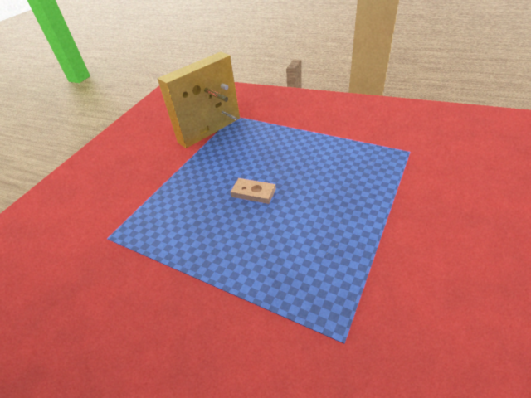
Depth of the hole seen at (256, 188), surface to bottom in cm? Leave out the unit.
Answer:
0.9
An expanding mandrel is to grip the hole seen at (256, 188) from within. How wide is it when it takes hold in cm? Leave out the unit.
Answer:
2.0
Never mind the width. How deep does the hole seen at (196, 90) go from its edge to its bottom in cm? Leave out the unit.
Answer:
1.3
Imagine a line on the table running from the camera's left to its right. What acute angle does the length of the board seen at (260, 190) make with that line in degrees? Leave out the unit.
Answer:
19
